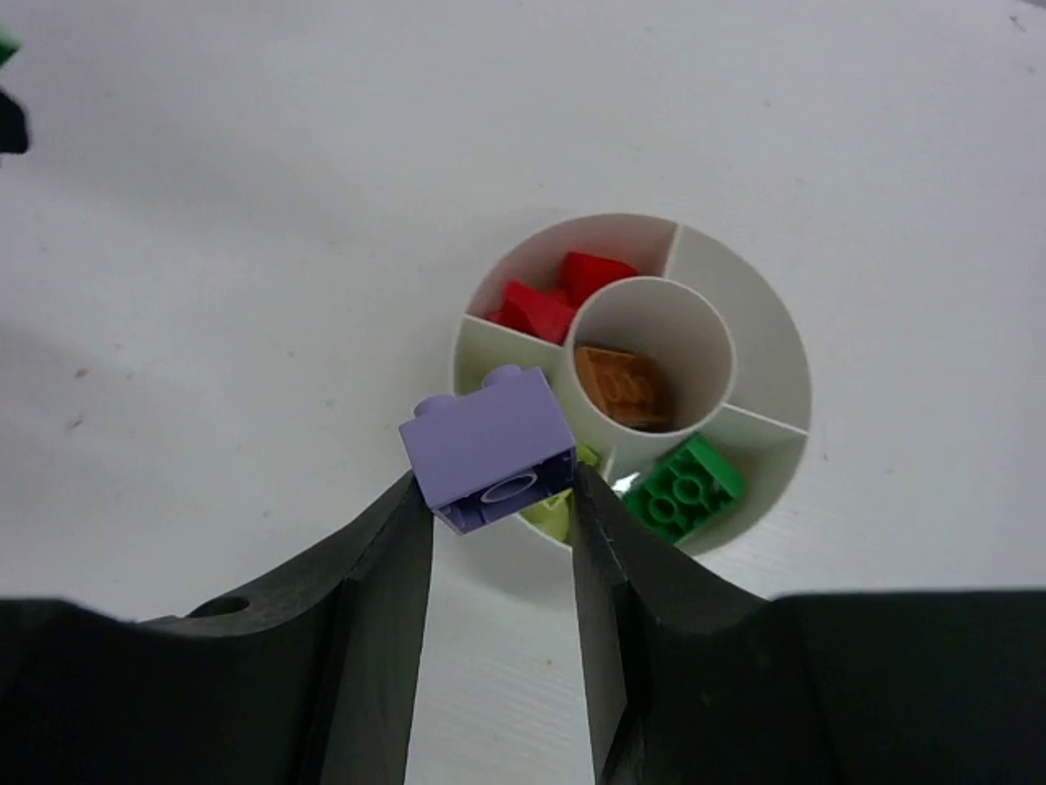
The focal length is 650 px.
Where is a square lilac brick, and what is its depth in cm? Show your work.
Location: (487, 450)
Endpoints: (418, 478), (562, 415)
Apparent size = sqrt((562 - 418)^2 + (478 - 415)^2) = 157 px
Actual size ≈ 3.1 cm
Depth = focal length * actual size / apparent size = 650 * 3.1 / 157 = 12.8 cm
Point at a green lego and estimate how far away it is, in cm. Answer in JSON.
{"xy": [692, 486], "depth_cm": 28.8}
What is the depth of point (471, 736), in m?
0.299
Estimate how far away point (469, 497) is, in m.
0.141
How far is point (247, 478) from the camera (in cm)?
32.3
